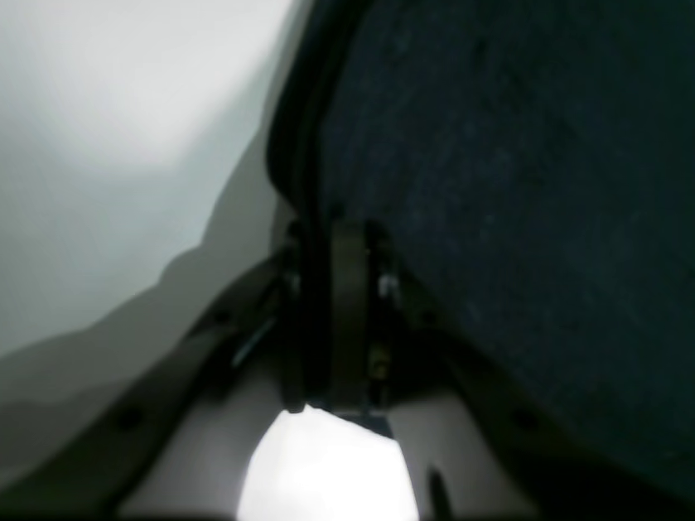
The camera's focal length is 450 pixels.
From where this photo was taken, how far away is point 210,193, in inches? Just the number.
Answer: 4.8
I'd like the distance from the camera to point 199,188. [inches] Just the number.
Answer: 4.8
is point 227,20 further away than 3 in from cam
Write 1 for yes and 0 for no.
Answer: 1
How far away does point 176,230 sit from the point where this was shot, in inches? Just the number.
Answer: 4.7
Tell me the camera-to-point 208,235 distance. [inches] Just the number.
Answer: 4.8
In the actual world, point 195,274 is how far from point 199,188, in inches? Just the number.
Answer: 0.9
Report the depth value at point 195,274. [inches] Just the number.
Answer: 4.8
